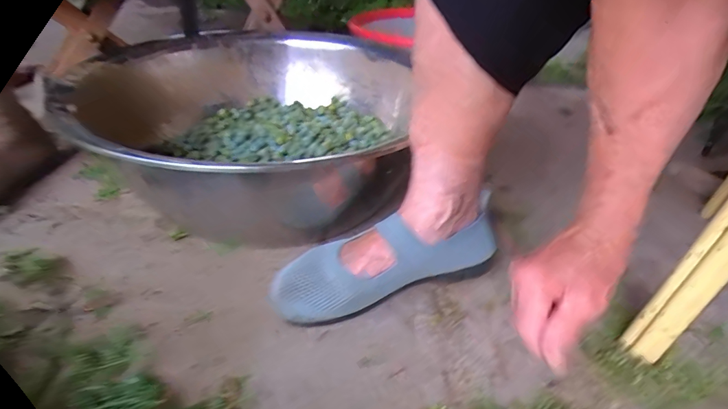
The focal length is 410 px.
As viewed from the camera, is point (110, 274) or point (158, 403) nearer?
point (158, 403)

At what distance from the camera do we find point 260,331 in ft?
1.269

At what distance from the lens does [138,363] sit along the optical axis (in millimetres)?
349

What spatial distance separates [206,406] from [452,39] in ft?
1.116

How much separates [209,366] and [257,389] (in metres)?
0.049

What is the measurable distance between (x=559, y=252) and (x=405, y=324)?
6.17 inches

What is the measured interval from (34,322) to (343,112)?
48.3 centimetres

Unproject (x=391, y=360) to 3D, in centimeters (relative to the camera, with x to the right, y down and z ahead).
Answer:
(2.4, 13.8, 36.5)

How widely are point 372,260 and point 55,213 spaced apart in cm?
40.3

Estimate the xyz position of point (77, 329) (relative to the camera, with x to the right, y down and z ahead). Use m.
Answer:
(-0.260, 0.114, 0.377)

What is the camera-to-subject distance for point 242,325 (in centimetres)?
39.1

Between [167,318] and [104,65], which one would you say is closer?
[167,318]

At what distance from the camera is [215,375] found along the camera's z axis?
345 mm

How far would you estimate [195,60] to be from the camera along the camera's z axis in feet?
2.080

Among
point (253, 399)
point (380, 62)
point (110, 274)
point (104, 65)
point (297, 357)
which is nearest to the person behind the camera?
point (253, 399)

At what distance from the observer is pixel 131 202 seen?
512mm

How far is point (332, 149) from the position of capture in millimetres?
549

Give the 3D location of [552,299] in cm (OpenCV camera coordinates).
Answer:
(14.0, 7.1, 30.9)

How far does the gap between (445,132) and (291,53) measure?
416 mm

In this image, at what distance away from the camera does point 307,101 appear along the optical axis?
724 millimetres

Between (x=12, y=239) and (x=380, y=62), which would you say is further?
(x=380, y=62)

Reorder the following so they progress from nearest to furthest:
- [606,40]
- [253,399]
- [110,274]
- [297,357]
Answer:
[606,40] → [253,399] → [297,357] → [110,274]

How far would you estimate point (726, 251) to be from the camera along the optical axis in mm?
301
